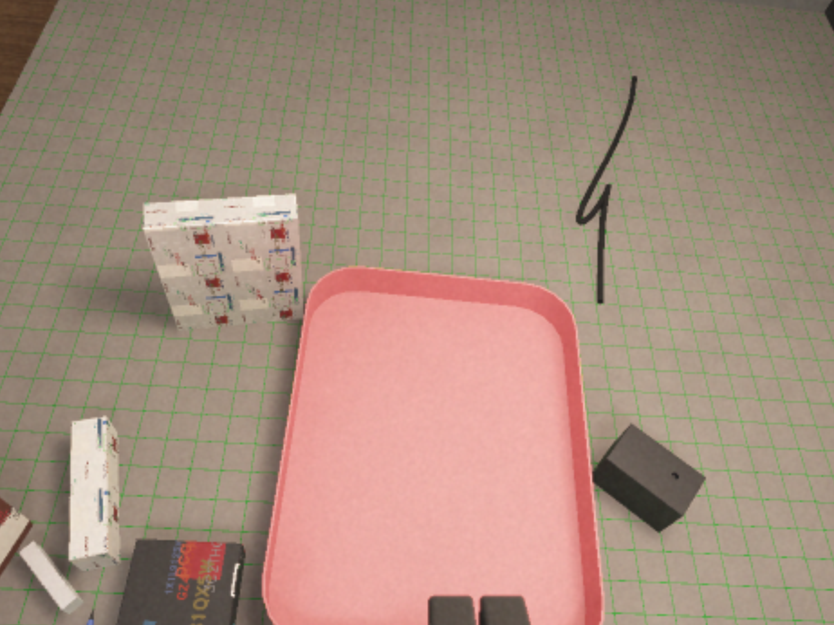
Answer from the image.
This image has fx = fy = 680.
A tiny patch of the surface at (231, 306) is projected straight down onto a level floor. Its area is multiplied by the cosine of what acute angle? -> 90°.
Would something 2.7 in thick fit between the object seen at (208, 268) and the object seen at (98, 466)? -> Yes.
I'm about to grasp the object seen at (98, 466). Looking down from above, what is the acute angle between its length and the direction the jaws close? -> 77°.
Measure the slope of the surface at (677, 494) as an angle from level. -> 0°.
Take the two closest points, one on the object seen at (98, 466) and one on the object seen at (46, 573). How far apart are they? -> 0.4 in.
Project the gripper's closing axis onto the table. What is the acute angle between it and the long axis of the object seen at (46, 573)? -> 44°.
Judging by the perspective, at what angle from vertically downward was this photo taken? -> 34°.
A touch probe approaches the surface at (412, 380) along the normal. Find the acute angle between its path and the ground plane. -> 90°.
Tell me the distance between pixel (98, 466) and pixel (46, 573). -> 2.9 in.
